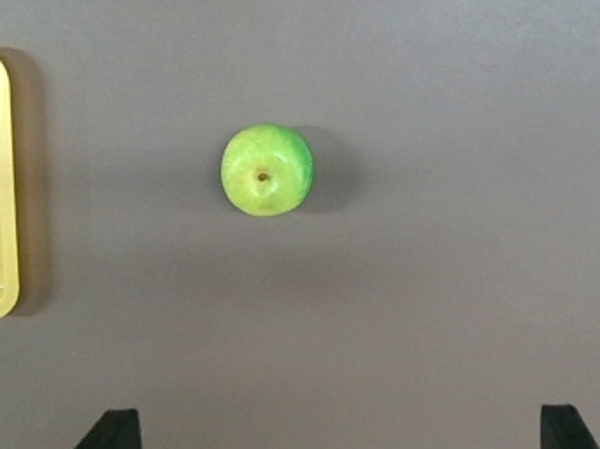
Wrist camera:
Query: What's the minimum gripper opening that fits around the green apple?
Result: Maybe 0.078 metres.
